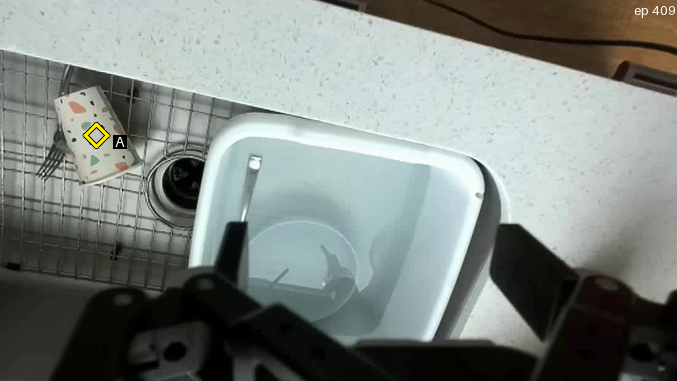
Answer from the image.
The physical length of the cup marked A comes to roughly 0.113 meters.
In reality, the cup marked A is 0.071 meters wide.
